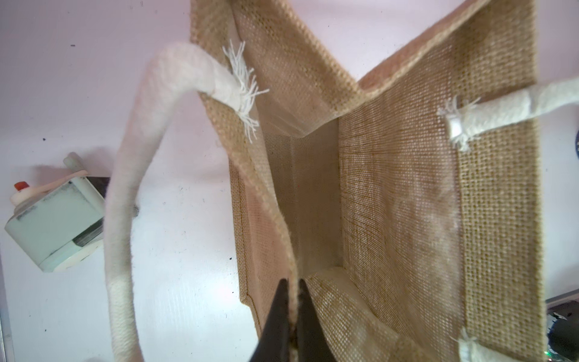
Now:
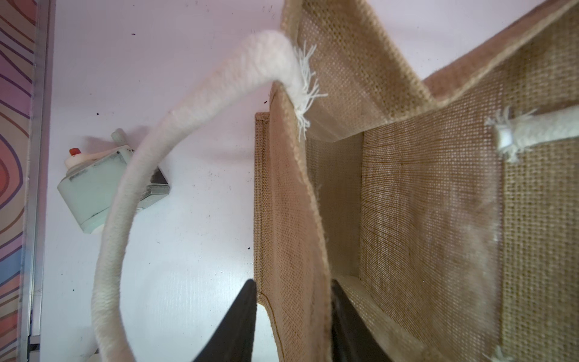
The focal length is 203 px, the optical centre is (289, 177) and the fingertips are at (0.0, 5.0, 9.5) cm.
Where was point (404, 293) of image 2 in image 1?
[383, 279]
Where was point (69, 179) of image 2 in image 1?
[16, 218]
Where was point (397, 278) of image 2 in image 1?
[377, 265]
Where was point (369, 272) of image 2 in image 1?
[352, 261]
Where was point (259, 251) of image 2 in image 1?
[241, 253]
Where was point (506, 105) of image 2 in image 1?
[454, 93]
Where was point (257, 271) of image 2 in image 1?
[241, 272]
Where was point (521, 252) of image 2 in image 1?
[478, 237]
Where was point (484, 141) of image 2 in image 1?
[438, 131]
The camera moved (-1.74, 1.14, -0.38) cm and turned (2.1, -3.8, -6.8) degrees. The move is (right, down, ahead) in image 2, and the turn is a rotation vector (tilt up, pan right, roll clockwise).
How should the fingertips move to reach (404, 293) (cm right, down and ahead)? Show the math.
Same point in image 1: (383, 279)
Lens distortion: small
Without the rotation = (383, 279) rotated by (-2.1, 3.8, 6.8) degrees = (388, 304)
Shift in x = 388 − 404 = -16 px
Pixels from centre = 388 − 289 = 99 px
Depth = (focal length × move right − pixels from centre × move ahead) / shift = (203 × (-1.74) − 99 × (-0.38)) / (-16) = (-353.22 − (-37.62)) / (-16) = -315.6 / (-16) = 19.7 cm
Right of the camera ≈ 11.2 cm
Down from the camera ≈ 10.5 cm
From the fingertips = (right, down, depth) − fingertips = (11.2, 10.5, 19.7) − (0.0, 5.0, 9.5) = (11.2, 5.5, 10.2) cm
Between the fingers? no
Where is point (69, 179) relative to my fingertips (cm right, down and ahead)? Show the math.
Same point in image 1: (16, 218)
Lens distortion: small
Without the rotation = (16, 218) rotated by (-2.1, 3.8, 6.8) degrees = (47, 193)
Shift in x = 47 − 69 = -22 px
Pixels from centre = 47 − 289 = -242 px
Depth = (focal length × move right − pixels from centre × move ahead) / shift = (203 × (-1.74) − (-242) × (-0.38)) / (-22) = (-353.22 − 91.96) / (-22) = -445.18 / (-22) = 20.2 cm
Right of the camera ≈ -22.1 cm
Down from the camera ≈ 0.2 cm
From the fingertips = (right, down, depth) − fingertips = (-22.1, 0.2, 20.2) − (0.0, 5.0, 9.5) = (-22.1, -4.8, 10.7) cm
Between the fingers? no
